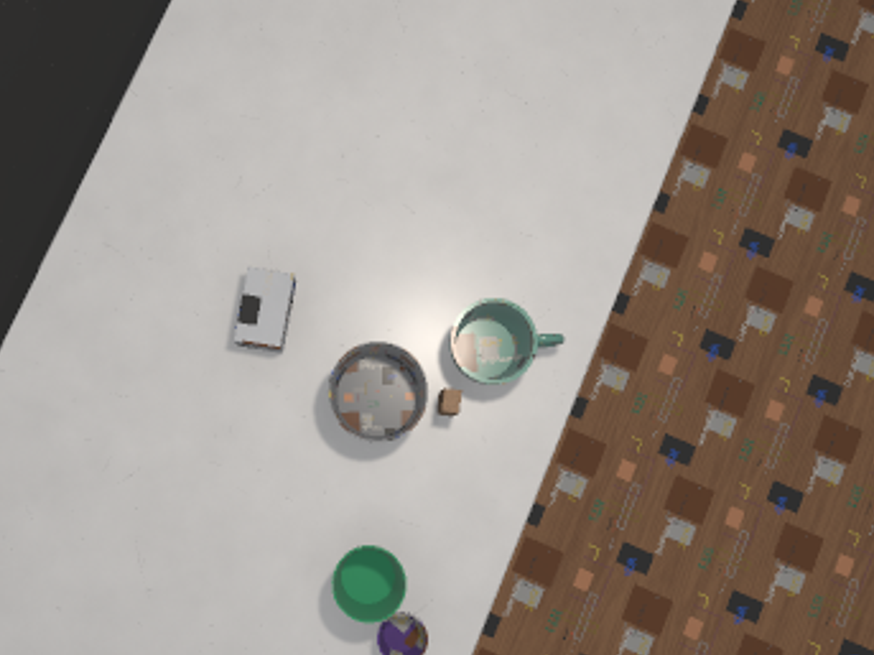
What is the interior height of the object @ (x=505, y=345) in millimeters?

77

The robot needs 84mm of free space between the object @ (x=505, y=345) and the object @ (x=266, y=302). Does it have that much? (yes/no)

yes

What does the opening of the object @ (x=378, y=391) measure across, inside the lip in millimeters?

101

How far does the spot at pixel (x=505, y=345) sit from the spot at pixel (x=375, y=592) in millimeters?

304

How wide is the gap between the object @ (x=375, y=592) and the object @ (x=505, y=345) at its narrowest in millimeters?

196

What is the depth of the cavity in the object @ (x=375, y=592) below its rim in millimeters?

73

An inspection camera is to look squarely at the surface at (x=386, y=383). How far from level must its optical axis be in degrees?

90

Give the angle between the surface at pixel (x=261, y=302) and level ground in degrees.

0

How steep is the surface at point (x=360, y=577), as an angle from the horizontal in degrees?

0

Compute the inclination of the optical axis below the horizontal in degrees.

81

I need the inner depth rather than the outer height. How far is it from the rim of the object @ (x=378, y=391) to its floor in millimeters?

80

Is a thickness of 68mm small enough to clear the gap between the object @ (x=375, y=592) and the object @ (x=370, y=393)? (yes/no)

yes

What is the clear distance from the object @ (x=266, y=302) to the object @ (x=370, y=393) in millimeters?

63

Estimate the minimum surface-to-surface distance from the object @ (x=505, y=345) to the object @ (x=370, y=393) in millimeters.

35

